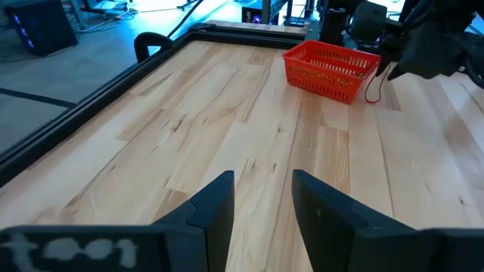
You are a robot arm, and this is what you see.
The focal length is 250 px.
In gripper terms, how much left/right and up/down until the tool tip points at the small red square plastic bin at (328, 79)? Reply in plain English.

13.3 cm right and 0.9 cm up in the gripper's frame.

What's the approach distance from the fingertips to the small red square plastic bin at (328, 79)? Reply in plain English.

About 32.9 cm along the axis.

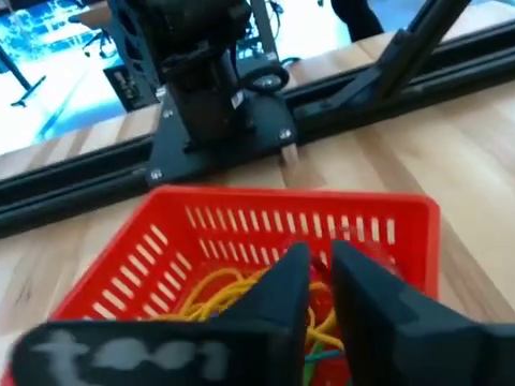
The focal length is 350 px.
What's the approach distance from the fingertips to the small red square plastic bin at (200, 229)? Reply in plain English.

About 8.7 cm along the axis.

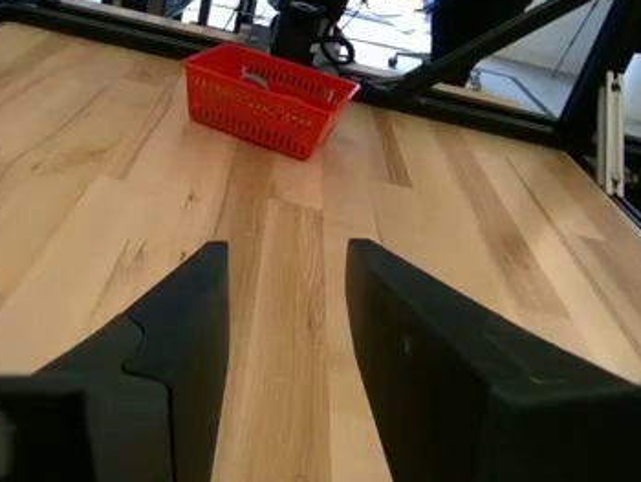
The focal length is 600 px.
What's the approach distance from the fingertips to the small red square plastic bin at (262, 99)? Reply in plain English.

About 42.6 cm along the axis.

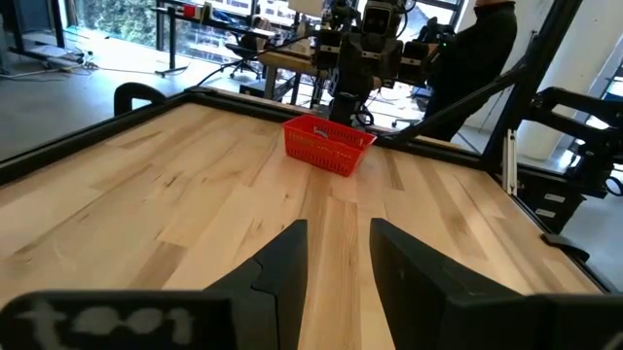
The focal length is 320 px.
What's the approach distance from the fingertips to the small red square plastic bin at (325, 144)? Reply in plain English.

About 42.6 cm along the axis.

